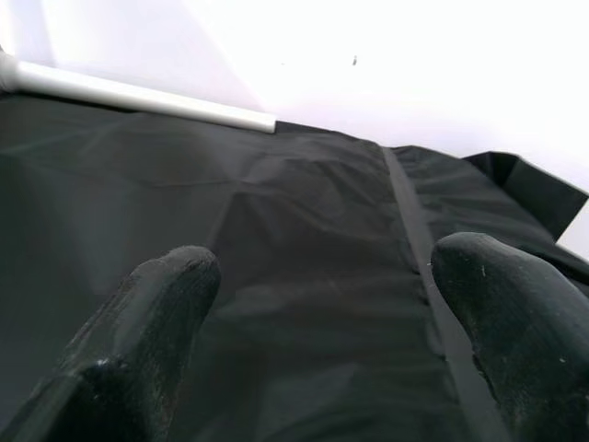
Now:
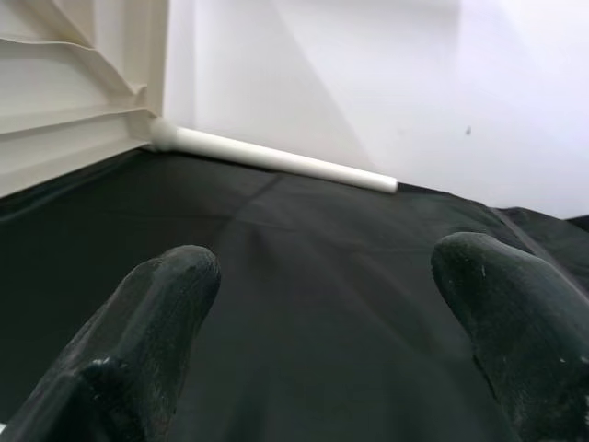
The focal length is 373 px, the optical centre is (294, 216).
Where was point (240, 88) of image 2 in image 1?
[99, 17]
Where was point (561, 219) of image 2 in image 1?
[458, 158]
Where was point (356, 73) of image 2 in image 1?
out of view
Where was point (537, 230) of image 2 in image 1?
[420, 167]
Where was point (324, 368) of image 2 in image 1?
out of view
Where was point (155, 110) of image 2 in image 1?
out of view
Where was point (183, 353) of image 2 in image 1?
on the gripper
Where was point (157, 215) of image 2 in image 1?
out of view
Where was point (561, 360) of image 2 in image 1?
on the gripper
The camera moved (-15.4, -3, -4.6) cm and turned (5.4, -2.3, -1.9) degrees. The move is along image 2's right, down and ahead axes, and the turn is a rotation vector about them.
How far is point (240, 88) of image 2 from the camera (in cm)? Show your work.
Same point in image 1: (99, 17)
Lens distortion: small
Without the rotation = (99, 17) rotated by (-5.4, 2.3, 1.9) degrees = (131, 58)
Parallax in x = 131 − 240 = -109 px
Pixels from centre = 131 − 294 = -163 px
Depth = (focal length × move right − pixels from centre × move ahead) ÷ parallax = (373 × (-15.4) − (-163) × (-4.6)) ÷ (-109) = (-5744.2 − 749.8) ÷ (-109) = -6494 ÷ (-109) = 59.6 cm
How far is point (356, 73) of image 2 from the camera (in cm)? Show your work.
Same point in image 1: out of view, so can't triangulate
Depth by eye ≈ 56.0 cm
